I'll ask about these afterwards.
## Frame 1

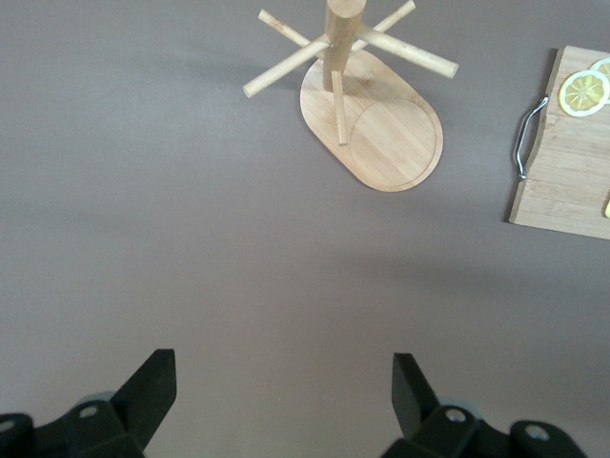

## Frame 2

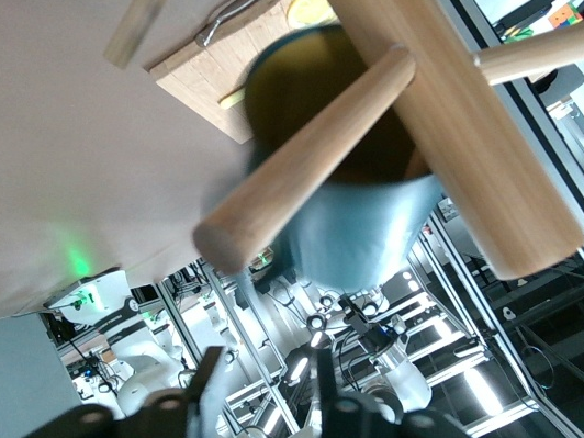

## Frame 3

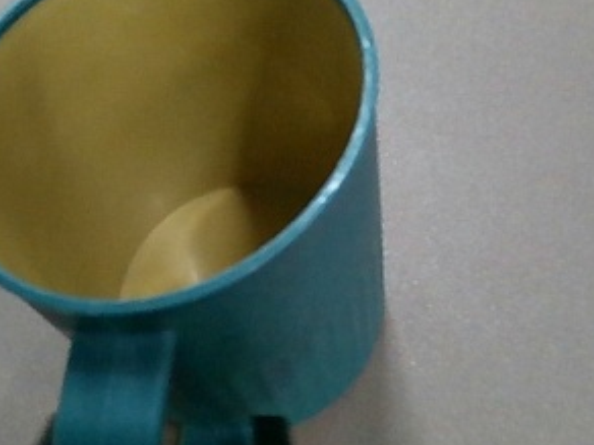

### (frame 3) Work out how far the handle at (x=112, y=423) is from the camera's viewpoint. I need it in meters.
0.119

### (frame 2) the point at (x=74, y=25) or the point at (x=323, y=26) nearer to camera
point at (x=323, y=26)

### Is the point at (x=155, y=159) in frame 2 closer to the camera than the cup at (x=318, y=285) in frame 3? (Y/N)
N

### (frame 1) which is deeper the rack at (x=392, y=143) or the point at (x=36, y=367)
point at (x=36, y=367)

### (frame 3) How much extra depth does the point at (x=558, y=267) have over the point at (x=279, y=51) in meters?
0.039

